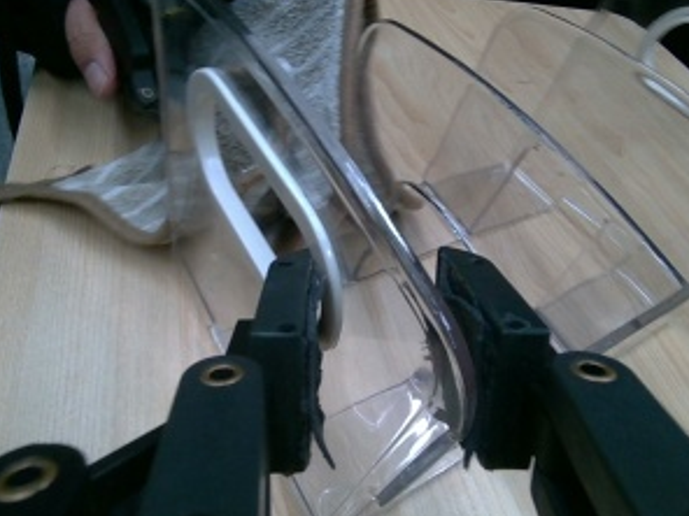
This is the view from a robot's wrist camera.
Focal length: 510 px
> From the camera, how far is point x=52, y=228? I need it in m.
0.243m
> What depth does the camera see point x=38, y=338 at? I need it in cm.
20.8cm
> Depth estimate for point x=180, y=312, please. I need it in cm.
23.0cm
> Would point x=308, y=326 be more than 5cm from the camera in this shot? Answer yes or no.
Yes
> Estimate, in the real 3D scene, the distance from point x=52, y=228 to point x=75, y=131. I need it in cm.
7.6cm
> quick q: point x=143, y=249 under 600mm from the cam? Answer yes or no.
Yes
